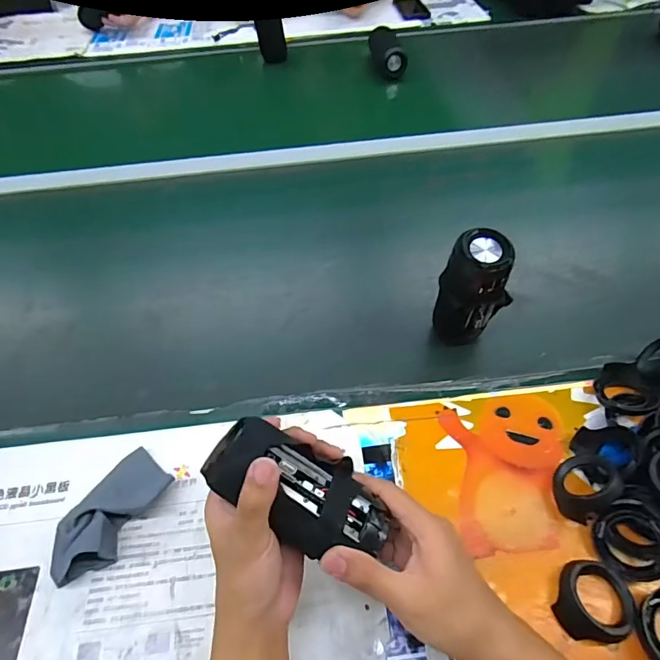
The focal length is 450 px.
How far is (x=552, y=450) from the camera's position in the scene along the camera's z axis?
47.9cm

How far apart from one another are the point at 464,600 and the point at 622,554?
191 millimetres

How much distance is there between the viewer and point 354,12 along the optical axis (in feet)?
4.33

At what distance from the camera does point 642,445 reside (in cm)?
43.1

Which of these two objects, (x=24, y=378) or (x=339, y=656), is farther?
(x=24, y=378)

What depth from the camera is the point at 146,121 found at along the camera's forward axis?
56.23 inches

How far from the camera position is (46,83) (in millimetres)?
1299

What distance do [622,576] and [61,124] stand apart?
5.434 ft

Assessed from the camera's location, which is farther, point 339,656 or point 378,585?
point 339,656

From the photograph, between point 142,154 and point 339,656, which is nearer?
point 339,656

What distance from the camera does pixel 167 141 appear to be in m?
1.47

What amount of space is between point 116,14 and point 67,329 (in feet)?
3.64

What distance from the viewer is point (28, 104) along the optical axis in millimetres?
1294

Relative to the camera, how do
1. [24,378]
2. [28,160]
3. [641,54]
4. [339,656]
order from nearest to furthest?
[339,656]
[24,378]
[641,54]
[28,160]

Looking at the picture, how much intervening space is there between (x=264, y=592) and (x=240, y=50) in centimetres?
144.2

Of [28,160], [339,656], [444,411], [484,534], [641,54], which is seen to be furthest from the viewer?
[28,160]

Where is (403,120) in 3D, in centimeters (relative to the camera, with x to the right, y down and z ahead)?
(22.7, -64.7, 140.4)

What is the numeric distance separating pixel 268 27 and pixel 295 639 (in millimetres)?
1228

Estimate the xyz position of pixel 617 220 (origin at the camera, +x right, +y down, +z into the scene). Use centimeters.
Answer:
(66.3, -25.1, 104.5)

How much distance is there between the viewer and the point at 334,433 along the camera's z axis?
1.656ft

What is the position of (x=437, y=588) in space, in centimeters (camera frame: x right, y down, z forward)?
(7.8, 18.8, 33.1)

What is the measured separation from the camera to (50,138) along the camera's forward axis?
1.36m

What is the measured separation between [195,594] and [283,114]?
1.45 m
